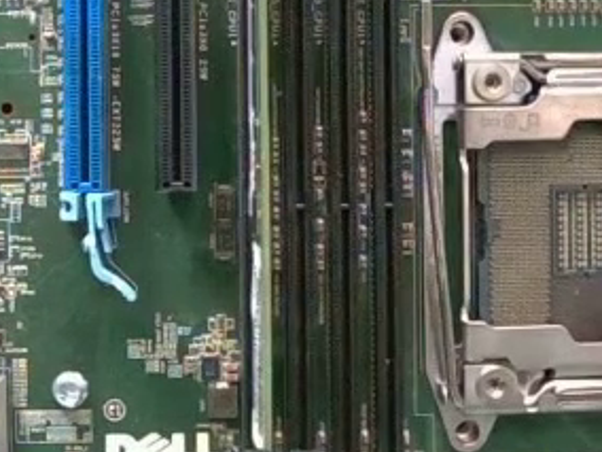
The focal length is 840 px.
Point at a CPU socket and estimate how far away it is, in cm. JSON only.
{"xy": [588, 209], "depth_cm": 19.8}
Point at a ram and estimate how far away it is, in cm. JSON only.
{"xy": [253, 158], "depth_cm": 18.8}
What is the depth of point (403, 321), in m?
0.197
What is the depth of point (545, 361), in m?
0.194
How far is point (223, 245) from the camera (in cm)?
19.8
